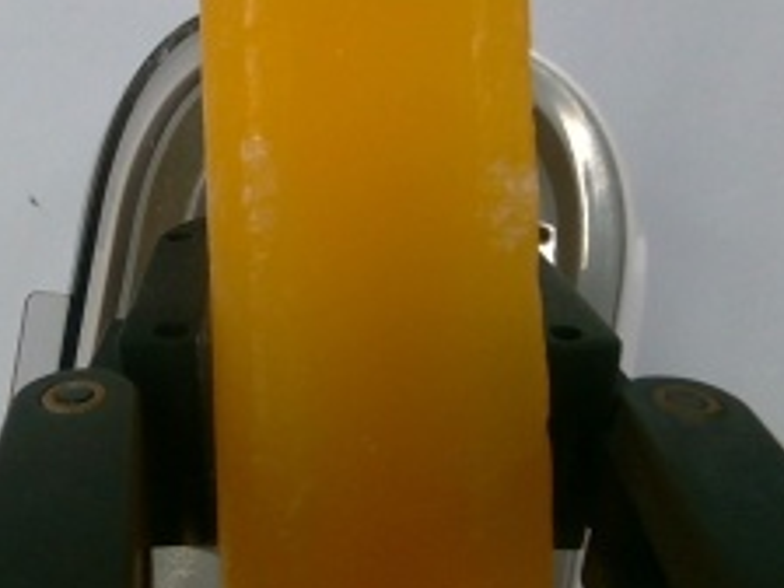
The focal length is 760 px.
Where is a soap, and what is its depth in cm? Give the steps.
Pixel: (376, 327)
Edges: (210, 309), (535, 297)
Size in pixels = sqrt((535 - 210)^2 + (309 - 297)^2) = 325 px
Real size ≈ 3.3 cm
Distance from the camera = focal length * real size / size in pixels = 760 * 3.3 / 325 = 7.7 cm
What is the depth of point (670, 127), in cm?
17.0
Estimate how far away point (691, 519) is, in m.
0.061
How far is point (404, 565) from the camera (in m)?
0.075
